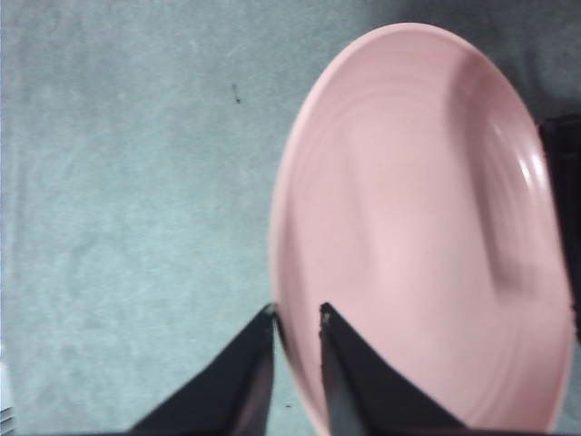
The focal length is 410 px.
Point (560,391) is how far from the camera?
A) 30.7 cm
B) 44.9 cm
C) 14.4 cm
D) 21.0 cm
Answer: D) 21.0 cm
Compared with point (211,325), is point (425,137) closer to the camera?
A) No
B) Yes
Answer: B) Yes
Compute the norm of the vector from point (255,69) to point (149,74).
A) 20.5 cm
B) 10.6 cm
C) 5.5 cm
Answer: B) 10.6 cm
